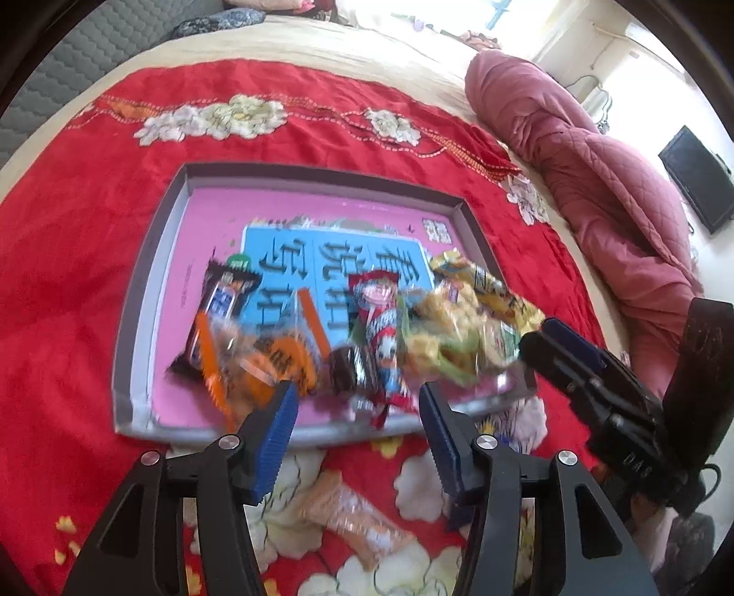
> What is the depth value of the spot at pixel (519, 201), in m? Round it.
0.41
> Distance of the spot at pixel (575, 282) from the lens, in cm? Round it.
37
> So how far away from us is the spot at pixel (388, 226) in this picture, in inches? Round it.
11
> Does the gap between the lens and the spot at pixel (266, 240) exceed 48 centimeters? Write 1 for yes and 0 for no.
0
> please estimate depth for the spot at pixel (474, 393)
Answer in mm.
210
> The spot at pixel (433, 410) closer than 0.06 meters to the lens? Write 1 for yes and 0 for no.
0
